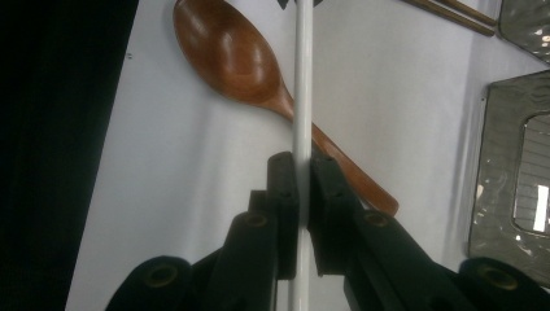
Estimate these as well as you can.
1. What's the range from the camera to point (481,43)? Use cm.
23.4
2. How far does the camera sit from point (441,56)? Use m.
0.219
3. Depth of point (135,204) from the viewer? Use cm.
14.6
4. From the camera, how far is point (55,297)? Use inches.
5.7
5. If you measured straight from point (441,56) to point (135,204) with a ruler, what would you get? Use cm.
23.8
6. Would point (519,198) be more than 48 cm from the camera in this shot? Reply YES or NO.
NO
